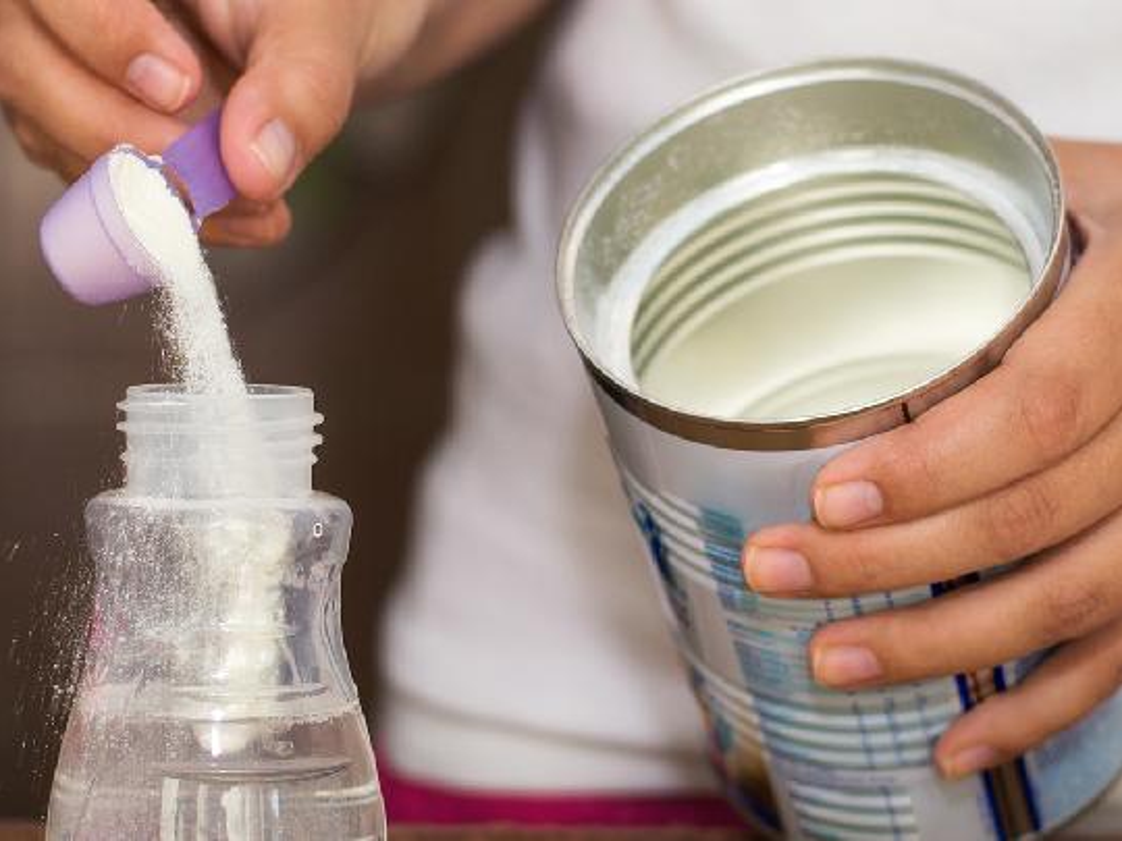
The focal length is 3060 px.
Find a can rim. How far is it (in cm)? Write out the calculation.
Location: (863, 412)
Opposite edges: (576, 345), (1058, 179)
Size in the image = √((1058 - 576)² + (345 - 179)²) = 510 px
Real size ≈ 10.0 cm
Distance = focal length · real size / size in the image = 3060 · 10.0 / 510 = 60.0 cm
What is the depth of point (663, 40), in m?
0.827
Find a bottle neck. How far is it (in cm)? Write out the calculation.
Location: (219, 443)
Opposite edges: (125, 443), (321, 441)
Size in the image = √((321 - 125)² + (443 - 441)²) = 196 px
Real size ≈ 3.9 cm
Distance = focal length · real size / size in the image = 3060 · 3.9 / 196 = 60.9 cm
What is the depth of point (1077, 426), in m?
0.629
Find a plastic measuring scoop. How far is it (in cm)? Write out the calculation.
Location: (104, 229)
Opposite edges: (52, 275), (221, 115)
Size in the image = √((221 - 52)² + (275 - 115)²) = 233 px
Real size ≈ 4.7 cm
Distance = focal length · real size / size in the image = 3060 · 4.7 / 233 = 61.7 cm
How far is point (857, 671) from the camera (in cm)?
62.6
